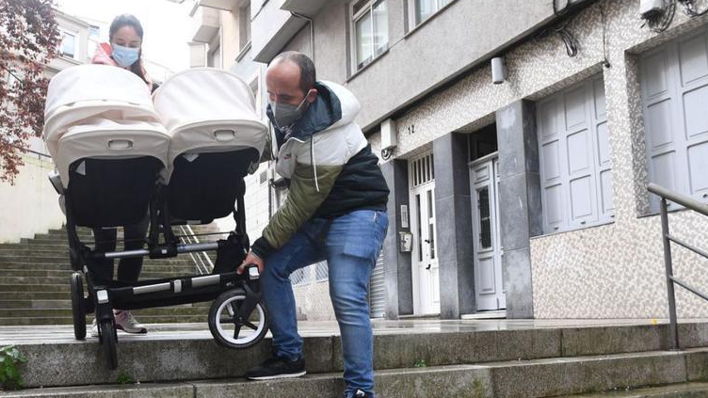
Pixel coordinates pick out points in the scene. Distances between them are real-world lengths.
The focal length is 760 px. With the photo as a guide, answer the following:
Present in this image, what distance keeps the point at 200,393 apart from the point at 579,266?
6.56 metres

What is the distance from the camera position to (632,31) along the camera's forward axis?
8.57m

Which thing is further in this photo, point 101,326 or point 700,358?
point 700,358

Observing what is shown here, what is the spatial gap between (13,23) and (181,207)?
8.76 metres

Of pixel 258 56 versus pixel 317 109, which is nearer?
pixel 317 109

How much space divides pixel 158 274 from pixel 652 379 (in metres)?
10.7

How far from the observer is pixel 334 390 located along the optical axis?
3962 millimetres

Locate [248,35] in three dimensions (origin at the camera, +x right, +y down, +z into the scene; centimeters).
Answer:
(-305, -472, 2194)

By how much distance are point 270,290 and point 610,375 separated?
7.72 ft

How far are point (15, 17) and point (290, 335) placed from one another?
9.19 metres

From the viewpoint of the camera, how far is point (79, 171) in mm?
3712

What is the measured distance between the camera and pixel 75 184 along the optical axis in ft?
12.4

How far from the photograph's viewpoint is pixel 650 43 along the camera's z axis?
8472 millimetres

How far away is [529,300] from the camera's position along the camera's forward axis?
9.95m

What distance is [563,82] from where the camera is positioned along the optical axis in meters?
9.65

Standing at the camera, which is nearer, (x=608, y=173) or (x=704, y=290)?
(x=704, y=290)

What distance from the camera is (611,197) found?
30.1ft

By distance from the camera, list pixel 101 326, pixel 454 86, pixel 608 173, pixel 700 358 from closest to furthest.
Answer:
pixel 101 326
pixel 700 358
pixel 608 173
pixel 454 86

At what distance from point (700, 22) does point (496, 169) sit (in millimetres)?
3978

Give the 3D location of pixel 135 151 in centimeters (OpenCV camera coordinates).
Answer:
(-104, -23, 360)

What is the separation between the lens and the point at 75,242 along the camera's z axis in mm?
3930

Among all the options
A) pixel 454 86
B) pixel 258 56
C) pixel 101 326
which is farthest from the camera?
pixel 258 56

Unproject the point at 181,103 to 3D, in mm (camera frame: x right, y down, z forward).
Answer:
(-856, -471, 3767)
